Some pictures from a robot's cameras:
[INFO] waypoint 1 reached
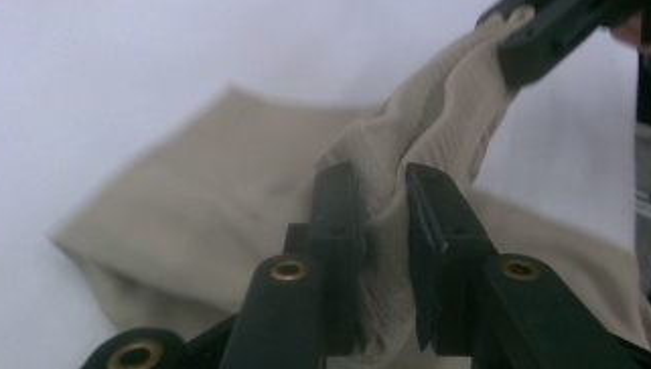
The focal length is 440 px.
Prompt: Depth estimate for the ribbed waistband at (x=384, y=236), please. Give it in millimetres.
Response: about 98 mm

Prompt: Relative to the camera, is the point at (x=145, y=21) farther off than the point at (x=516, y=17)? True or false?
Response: true

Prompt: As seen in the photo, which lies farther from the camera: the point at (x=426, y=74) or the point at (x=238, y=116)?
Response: the point at (x=238, y=116)

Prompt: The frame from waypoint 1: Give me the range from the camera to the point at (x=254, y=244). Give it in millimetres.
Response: about 214 mm

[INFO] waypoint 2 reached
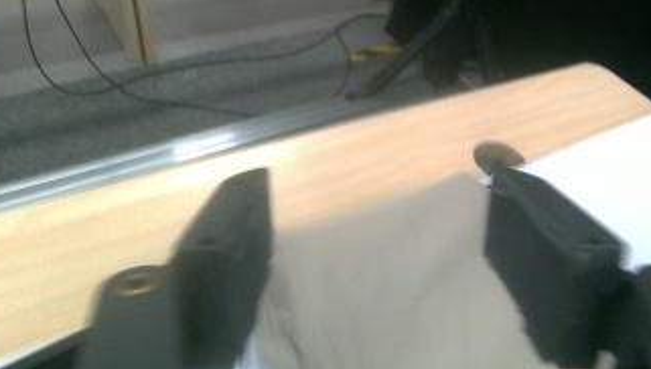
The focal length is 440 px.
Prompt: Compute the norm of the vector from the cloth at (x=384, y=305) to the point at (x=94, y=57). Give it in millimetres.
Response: about 1422 mm

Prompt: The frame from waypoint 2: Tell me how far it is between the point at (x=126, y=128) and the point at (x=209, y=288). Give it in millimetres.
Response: about 1257 mm

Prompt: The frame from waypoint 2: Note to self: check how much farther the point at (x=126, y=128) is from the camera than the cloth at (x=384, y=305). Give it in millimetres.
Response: about 961 mm

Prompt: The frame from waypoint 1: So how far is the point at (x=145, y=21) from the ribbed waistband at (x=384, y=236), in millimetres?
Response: about 324 mm

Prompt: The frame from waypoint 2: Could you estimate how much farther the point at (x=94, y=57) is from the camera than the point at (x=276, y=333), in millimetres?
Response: about 1140 mm

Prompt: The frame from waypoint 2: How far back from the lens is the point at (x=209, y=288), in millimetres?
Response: about 70 mm

